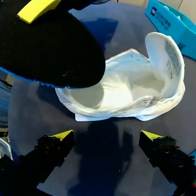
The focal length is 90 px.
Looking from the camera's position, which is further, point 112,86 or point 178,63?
point 112,86

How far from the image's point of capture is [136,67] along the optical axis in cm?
14.1

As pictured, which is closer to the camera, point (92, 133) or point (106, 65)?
point (106, 65)

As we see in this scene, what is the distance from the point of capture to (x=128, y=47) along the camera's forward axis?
255 mm

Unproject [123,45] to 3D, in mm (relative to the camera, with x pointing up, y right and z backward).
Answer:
(175, 81, -258)

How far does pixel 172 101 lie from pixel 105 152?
0.189 m

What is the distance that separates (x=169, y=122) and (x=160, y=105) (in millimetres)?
96

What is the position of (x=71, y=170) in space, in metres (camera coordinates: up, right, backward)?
(-0.182, -0.072, -0.174)

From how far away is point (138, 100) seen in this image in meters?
0.097

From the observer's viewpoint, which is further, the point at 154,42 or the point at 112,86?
the point at 112,86

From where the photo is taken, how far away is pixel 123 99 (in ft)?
0.604

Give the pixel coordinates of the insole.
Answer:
(44, 48)

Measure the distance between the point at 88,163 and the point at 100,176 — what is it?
50mm

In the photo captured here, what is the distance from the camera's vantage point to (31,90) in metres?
0.238

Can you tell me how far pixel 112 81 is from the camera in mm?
175

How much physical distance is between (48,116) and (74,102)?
5.76 inches

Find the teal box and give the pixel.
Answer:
(175, 26)

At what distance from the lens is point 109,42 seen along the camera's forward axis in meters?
0.264

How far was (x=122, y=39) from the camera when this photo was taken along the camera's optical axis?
0.876ft
